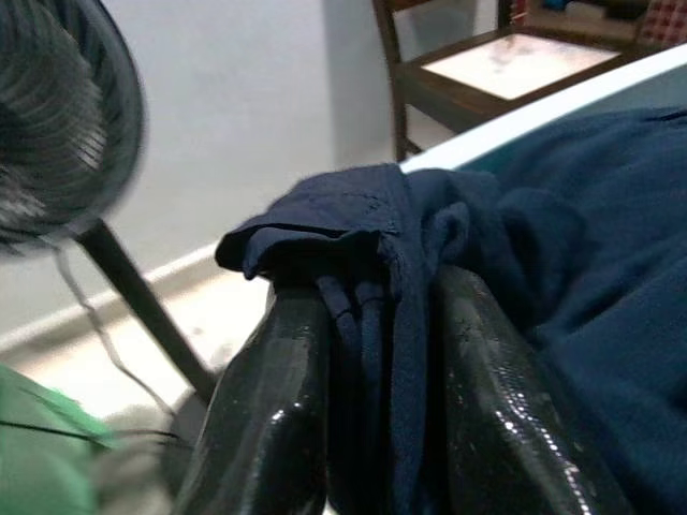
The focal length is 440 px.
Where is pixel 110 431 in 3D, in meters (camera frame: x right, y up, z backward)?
(-0.458, -0.341, -0.835)

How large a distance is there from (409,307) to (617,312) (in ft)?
0.180

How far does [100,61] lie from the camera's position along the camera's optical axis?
30.7cm

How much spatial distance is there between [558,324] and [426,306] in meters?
0.055

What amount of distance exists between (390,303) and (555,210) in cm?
7.9

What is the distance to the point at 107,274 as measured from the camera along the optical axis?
1.676 ft

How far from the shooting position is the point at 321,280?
0.264 feet

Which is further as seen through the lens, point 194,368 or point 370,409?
point 194,368

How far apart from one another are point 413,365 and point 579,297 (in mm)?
70

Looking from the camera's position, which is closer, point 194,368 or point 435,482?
point 435,482

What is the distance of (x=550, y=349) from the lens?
101 mm

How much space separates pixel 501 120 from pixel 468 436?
0.217 meters

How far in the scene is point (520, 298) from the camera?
0.117 meters

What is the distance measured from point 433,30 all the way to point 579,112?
88.5 cm

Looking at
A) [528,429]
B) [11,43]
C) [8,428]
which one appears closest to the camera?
[528,429]

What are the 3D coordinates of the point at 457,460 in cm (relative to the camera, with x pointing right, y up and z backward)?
(1.6, -3.0, -6.4)

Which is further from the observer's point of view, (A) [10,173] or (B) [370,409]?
(A) [10,173]

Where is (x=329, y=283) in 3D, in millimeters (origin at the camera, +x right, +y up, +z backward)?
(-3, -5, -80)

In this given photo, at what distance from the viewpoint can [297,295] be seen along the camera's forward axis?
0.078m

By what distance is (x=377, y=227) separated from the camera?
0.266ft

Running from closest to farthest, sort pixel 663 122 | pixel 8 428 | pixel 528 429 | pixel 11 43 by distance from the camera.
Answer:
pixel 528 429
pixel 663 122
pixel 11 43
pixel 8 428

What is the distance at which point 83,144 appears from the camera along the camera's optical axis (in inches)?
12.78

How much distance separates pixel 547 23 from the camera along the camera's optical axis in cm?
105.7
